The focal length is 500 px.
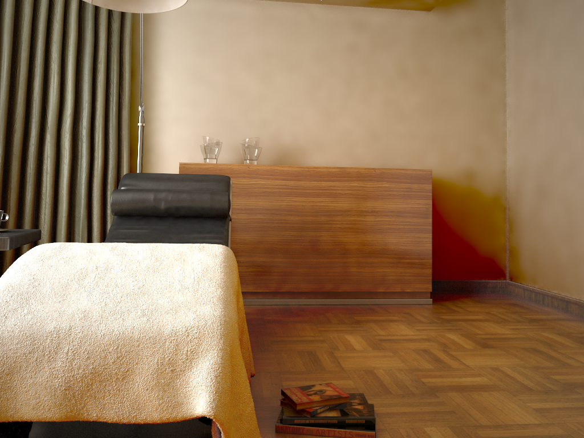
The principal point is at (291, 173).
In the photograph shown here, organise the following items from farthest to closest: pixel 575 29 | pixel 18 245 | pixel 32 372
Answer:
1. pixel 575 29
2. pixel 18 245
3. pixel 32 372

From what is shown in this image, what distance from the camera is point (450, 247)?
383cm

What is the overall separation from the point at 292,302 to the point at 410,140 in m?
1.54

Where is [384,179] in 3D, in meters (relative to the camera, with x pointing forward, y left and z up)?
(3.35, -0.61, -0.04)

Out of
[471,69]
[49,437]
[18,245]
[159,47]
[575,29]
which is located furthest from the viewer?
[471,69]

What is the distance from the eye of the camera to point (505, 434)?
1438 millimetres

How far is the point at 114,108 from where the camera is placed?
330 cm

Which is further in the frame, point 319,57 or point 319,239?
point 319,57

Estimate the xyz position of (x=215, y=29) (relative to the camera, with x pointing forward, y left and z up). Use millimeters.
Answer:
(3720, 562, 1066)

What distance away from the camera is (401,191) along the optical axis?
3358 millimetres

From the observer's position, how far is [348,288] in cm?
328

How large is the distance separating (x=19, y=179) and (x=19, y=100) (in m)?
0.45

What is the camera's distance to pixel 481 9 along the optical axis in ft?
13.1

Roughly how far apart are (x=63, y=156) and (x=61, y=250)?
1814mm

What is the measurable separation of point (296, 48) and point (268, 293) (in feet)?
5.93

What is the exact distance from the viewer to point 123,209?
241cm

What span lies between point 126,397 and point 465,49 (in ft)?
12.0

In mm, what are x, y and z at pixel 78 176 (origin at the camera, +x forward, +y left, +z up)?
(3136, 1330, -18)

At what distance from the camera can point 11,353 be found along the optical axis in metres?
1.06

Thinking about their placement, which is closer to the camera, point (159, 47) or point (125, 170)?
point (125, 170)

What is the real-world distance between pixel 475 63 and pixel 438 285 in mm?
1744

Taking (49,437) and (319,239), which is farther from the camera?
(319,239)

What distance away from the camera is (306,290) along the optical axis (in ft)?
10.6
